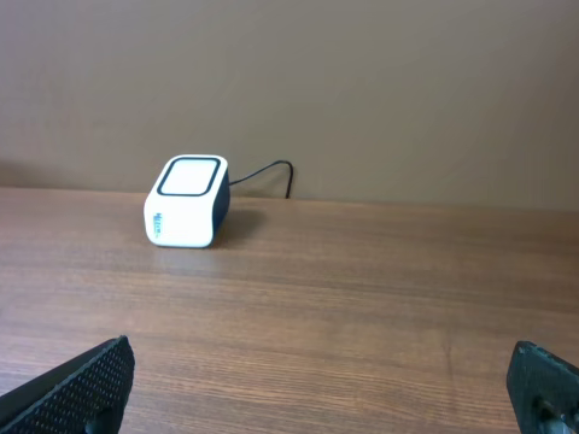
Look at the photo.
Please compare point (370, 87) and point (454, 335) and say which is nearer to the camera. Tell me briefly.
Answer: The nearer one is point (454, 335).
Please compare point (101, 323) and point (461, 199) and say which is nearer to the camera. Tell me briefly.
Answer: The nearer one is point (101, 323).
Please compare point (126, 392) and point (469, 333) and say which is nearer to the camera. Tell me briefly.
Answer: The nearer one is point (126, 392).
